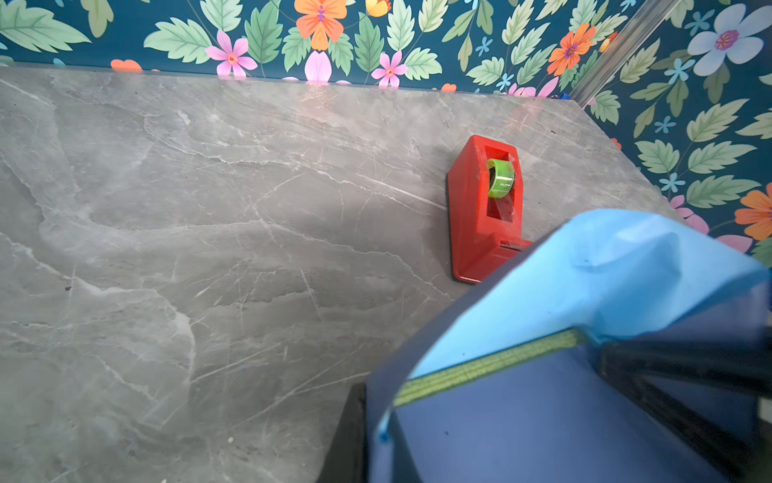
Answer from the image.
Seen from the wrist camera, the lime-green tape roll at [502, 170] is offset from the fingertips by 6 inches to the right.
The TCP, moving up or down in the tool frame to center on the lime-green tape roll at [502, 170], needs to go 1 inch up.
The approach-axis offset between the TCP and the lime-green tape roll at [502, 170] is 9 inches.
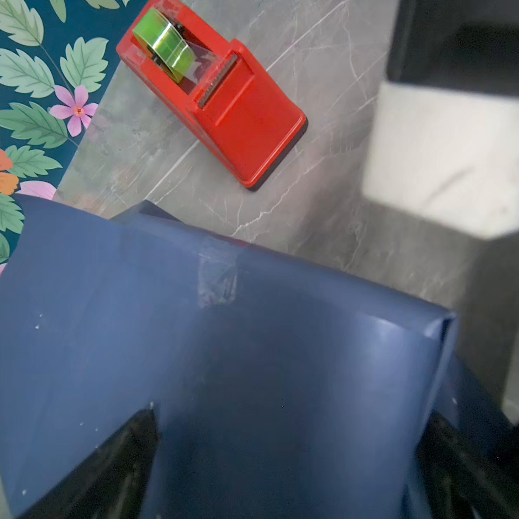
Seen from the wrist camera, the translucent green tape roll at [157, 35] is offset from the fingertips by 3 inches to the left.
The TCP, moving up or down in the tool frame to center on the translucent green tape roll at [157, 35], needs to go 5 inches up.
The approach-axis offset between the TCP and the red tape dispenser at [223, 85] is 5 inches.
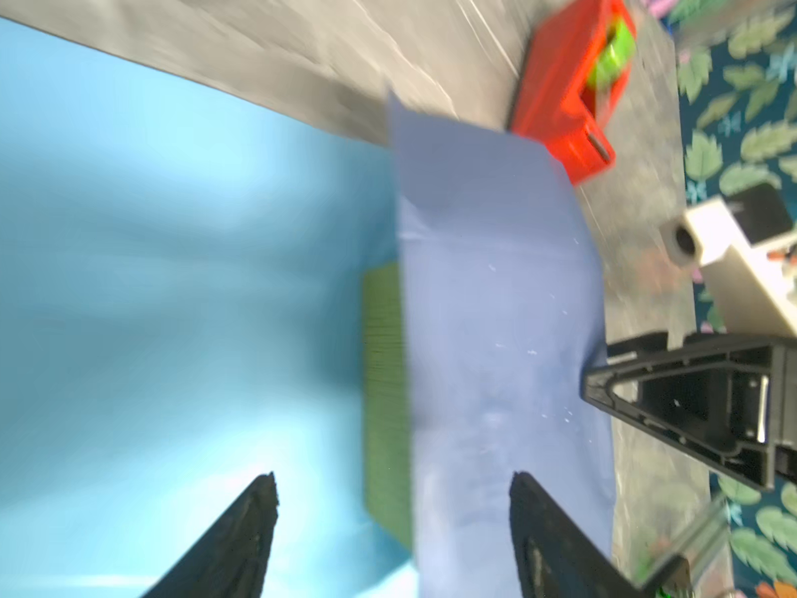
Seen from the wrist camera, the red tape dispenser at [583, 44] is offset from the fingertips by 6 inches to the right.
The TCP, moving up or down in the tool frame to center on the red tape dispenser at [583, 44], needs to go 5 inches up.
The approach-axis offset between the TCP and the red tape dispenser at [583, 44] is 10 inches.
